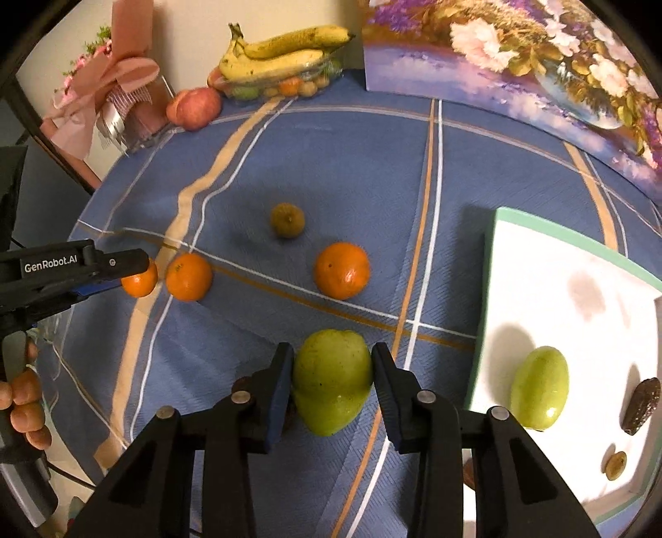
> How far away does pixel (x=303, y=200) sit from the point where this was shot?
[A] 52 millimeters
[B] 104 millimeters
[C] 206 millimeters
C
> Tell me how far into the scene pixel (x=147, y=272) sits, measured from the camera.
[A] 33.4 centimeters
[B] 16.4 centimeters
B
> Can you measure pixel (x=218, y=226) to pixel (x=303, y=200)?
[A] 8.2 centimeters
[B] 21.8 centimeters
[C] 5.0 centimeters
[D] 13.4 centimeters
A
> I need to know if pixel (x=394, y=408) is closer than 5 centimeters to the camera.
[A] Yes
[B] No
B
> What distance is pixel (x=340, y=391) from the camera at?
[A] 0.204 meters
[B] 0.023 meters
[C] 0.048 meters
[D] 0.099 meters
D
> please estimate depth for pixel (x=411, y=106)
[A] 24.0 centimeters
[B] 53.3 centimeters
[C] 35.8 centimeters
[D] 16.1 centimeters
A
